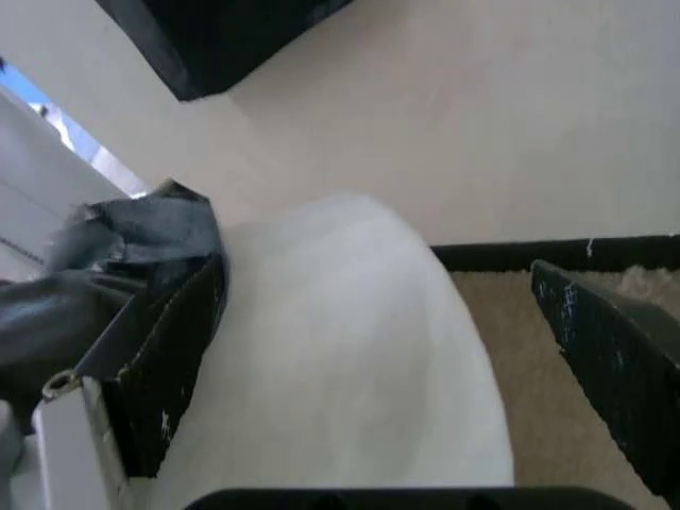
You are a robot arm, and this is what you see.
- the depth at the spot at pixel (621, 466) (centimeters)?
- 38.6 centimeters.
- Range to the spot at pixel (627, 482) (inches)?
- 14.9 inches.
